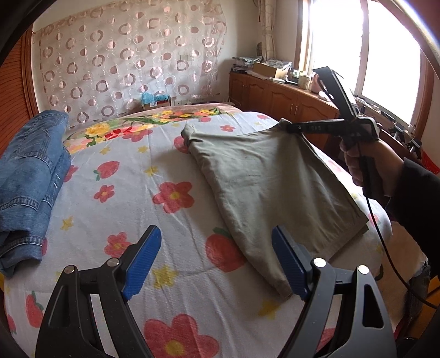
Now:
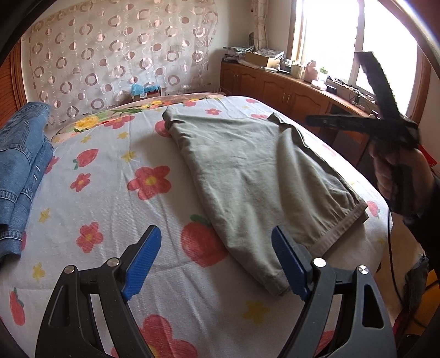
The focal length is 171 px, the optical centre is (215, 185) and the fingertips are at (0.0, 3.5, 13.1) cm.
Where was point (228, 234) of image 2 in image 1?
[245, 245]
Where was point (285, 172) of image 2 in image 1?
[295, 188]
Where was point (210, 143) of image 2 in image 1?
[228, 160]
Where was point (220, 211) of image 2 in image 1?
[238, 226]
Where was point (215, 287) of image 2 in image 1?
[235, 289]
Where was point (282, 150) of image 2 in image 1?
[292, 166]
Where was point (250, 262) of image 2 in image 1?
[264, 269]
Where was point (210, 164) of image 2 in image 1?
[229, 184]
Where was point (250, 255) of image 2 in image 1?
[265, 264]
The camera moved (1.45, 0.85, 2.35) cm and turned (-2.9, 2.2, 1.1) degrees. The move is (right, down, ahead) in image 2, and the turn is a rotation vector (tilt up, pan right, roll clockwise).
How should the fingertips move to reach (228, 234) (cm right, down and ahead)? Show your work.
Same point in image 1: (245, 245)
Lens distortion: too large to triangulate
Estimated depth ≈ 13.3 cm
Right of the camera ≈ 1.0 cm
Down from the camera ≈ 4.0 cm
Offset = (right, down, depth) - fingertips = (1.0, 4.0, 13.3) - (0.0, 3.5, 13.1) = (1.0, 0.5, 0.2) cm
Would closing now pinch that exact spot? yes
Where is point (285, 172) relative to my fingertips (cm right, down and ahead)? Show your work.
Same point in image 1: (295, 188)
Lens distortion: small
Corrected for the turn = (295, 188) rotated by (2.9, -2.2, -1.1) degrees = (287, 178)
Disparity in y = 178 - 172 = 6 px, too small to triangulate
Estimated depth ≈ 19.3 cm
Right of the camera ≈ 8.4 cm
Down from the camera ≈ -1.5 cm
Offset = (right, down, depth) - fingertips = (8.4, -1.5, 19.3) - (0.0, 3.5, 13.1) = (8.4, -5.0, 6.2) cm
Would closing now pinch that exact spot? no
